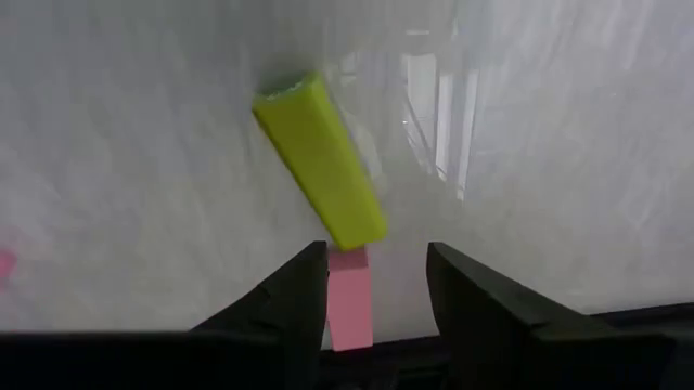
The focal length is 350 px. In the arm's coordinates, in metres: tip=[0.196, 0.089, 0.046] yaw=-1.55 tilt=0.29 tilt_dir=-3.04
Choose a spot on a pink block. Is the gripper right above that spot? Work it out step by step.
Pink block: pixel (350, 274)
Going straight down, the gripper lands at: (370, 185)
Gap right in the picture: about -0.008 m
Gap up in the picture: about -0.046 m
Picture right, in the arm's axes = (cos(yaw), sin(yaw)) = (cos(-1.55), sin(-1.55)) = (0.021, -1.000)
Picture up, in the arm's axes = (-sin(yaw), cos(yaw)) = (1.000, 0.021)
Move = gap right * picture right + gap up * picture up = -0.008 * (0.021, -1.000) + (-0.046) * (1.000, 0.021) = (-0.046, 0.007) m
Target = tip + move = (0.196, 0.089) + (-0.046, 0.007) = (0.150, 0.096) m
Distance to move = sqrt((-0.046)^2 + 0.007^2) = 0.047 m
Lined up (within 0.02 m)? 0.047 >= 0.02, so no
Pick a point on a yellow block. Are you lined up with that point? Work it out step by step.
Yellow block: pixel (297, 117)
Going straight down, the gripper lands at: (370, 185)
Gap right in the picture: about -0.025 m
Gap up in the picture: about 0.031 m
Picture right, in the arm's axes = (cos(yaw), sin(yaw)) = (cos(-1.55), sin(-1.55)) = (0.021, -1.000)
Picture up, in the arm's axes = (-sin(yaw), cos(yaw)) = (1.000, 0.021)
Move = gap right * picture right + gap up * picture up = -0.025 * (0.021, -1.000) + 0.031 * (1.000, 0.021) = (0.030, 0.026) m
Target = tip + move = (0.196, 0.089) + (0.030, 0.026) = (0.226, 0.115) m
Distance to move = sqrt(0.030^2 + 0.026^2) = 0.040 m
Lined up (within 0.02 m)? 0.040 >= 0.02, so no
